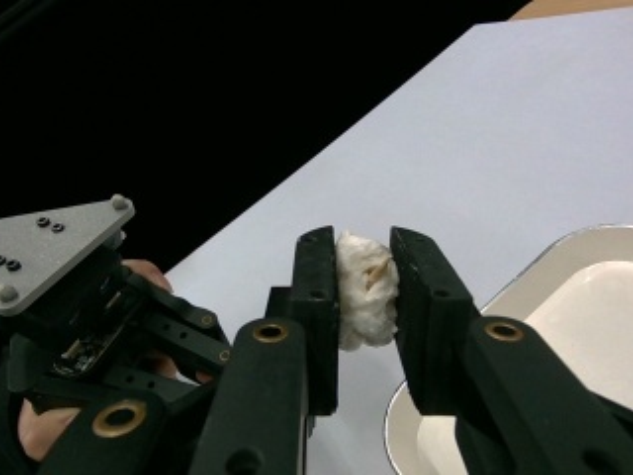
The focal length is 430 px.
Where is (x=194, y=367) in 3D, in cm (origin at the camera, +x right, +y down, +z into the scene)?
(-5.8, 6.2, 20.6)

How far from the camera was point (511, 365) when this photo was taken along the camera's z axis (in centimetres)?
6.1

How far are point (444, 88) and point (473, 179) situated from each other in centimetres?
18.5

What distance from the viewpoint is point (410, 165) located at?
14.67 inches

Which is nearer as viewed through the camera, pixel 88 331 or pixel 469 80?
pixel 88 331

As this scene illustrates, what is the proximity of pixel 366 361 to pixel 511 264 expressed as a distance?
0.318 ft

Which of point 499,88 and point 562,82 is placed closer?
point 562,82

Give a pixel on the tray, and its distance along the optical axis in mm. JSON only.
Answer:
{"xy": [600, 242], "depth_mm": 199}

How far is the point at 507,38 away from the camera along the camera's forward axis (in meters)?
0.45

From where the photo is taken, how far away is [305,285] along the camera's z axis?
8.1 cm

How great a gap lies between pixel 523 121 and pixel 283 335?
0.32 metres

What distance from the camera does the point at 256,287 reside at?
36.8 centimetres

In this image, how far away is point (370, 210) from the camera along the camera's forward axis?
1.165 feet

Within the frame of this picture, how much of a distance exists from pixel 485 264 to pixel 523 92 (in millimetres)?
191

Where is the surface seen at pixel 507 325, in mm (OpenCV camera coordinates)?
(32, 15, 71)

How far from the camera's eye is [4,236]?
15.8 centimetres

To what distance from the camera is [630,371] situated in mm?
163

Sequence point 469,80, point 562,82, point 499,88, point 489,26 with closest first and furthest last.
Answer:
point 562,82 → point 499,88 → point 469,80 → point 489,26
